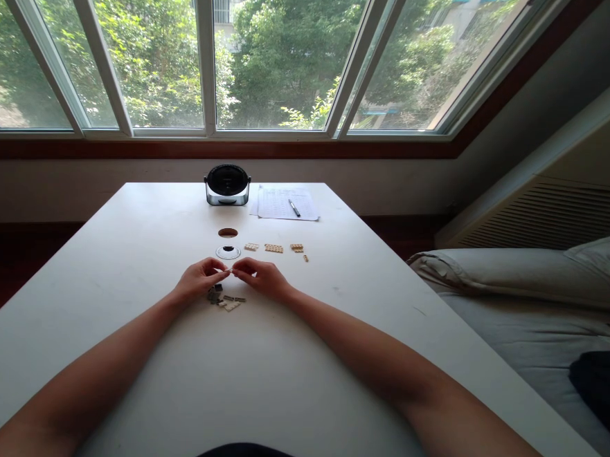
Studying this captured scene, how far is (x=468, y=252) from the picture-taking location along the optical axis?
1193mm

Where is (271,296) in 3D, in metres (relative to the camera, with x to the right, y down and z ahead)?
(-0.066, 0.180, 0.428)

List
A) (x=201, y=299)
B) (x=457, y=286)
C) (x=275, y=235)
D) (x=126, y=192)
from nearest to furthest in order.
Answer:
(x=201, y=299) < (x=275, y=235) < (x=126, y=192) < (x=457, y=286)

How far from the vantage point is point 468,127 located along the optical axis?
5.759 ft

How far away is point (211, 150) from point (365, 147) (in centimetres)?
101.4

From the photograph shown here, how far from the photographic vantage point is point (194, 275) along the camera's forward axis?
378 mm

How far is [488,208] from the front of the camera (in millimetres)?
1955

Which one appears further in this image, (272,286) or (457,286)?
(457,286)

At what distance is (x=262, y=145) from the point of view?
1.376 meters

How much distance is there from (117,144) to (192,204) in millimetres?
889

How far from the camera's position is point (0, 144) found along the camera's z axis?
740 mm

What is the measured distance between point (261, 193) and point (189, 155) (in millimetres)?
861

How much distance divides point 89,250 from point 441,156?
224.0 cm

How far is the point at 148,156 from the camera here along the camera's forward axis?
3.912ft

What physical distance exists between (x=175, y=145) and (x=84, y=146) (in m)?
0.541

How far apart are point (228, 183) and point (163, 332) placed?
599mm

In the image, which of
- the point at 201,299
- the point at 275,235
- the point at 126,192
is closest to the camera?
the point at 201,299

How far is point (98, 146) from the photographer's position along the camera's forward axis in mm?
979

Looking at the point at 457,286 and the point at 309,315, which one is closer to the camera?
the point at 309,315

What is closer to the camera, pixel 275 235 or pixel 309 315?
pixel 309 315

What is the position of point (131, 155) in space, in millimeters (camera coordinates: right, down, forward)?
(-1091, -642, 1134)

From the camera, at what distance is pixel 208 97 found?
1.004 metres

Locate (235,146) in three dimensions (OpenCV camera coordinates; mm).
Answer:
(-439, -704, 1339)
